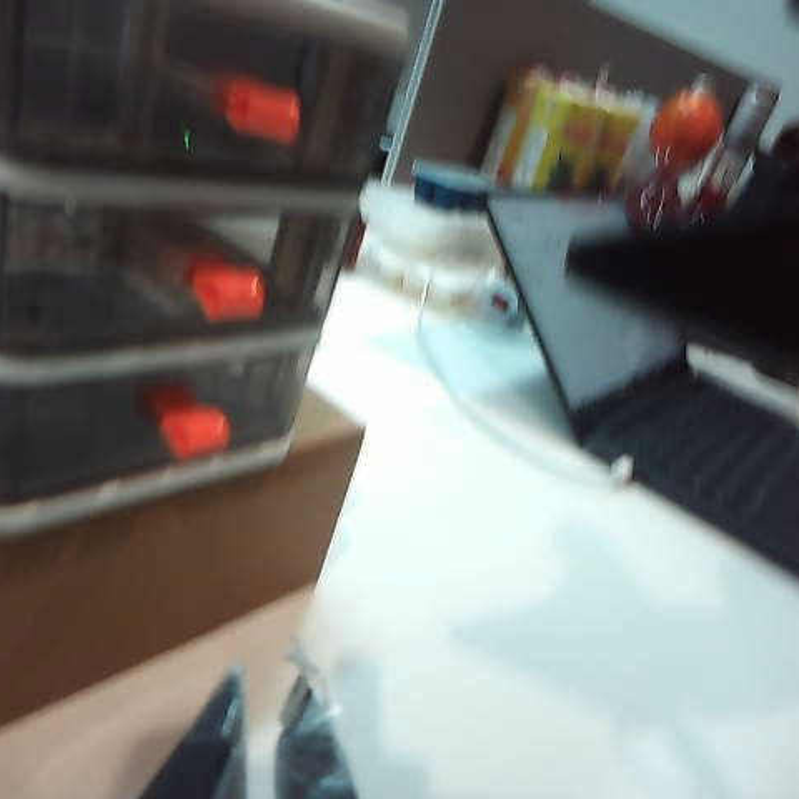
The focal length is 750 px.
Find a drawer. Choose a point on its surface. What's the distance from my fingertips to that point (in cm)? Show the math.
Where the fingertips would meet: at (269, 704), depth ≈ 9.5 cm
Drawer: at (65, 278), depth ≈ 21.7 cm
Forward = object depth − fingertip depth = 21.7 − 9.5 = 12.2 cm
Right of the fingertips ≈ -7.0 cm
Down from the fingertips ≈ -7.3 cm
Straight-line distance = √(forward² + right² + down²) = √(12.2² + (-7.0)² + (-7.3)²) = 15.8 cm
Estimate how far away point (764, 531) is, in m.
0.541
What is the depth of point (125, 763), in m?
0.270
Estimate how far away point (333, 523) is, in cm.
36.0
